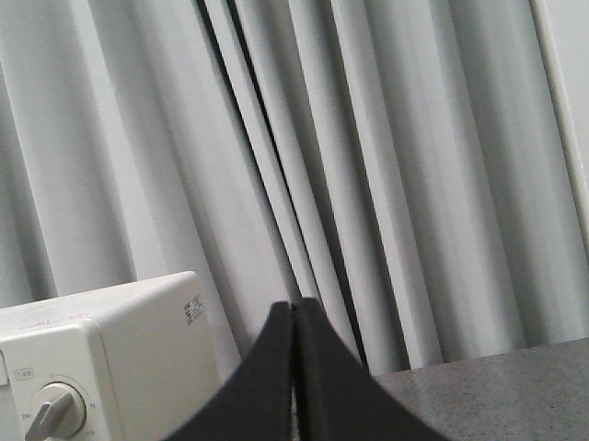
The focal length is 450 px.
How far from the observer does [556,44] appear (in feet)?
1.966

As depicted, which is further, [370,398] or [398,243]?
[398,243]

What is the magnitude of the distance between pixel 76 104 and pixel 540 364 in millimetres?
735

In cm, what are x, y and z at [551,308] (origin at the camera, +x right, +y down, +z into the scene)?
(34.8, 13.4, 62.5)

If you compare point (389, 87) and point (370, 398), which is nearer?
point (370, 398)

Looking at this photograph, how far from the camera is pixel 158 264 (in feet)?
2.150

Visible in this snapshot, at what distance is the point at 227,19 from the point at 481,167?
1.357 ft

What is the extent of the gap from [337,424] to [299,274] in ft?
1.988

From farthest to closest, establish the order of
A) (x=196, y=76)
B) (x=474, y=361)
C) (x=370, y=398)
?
(x=196, y=76) > (x=474, y=361) > (x=370, y=398)

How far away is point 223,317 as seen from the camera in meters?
0.679

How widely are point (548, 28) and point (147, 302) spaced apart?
1.981 feet

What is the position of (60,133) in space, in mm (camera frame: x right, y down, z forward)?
(-362, -118, 691)

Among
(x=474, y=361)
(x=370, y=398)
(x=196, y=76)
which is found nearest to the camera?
(x=370, y=398)

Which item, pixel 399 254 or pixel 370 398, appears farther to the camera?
pixel 399 254

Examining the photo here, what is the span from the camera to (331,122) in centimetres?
63.8

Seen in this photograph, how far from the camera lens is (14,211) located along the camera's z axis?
69.7cm

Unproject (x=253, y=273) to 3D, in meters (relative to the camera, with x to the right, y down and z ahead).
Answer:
(-0.067, 0.094, 0.675)

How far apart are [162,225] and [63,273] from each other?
0.163 metres

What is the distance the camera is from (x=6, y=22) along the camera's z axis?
67.6 cm

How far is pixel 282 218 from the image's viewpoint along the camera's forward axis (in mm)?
662

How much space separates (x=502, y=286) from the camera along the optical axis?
24.47 inches

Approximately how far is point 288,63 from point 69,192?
15.10 inches

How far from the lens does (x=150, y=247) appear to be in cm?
65.6
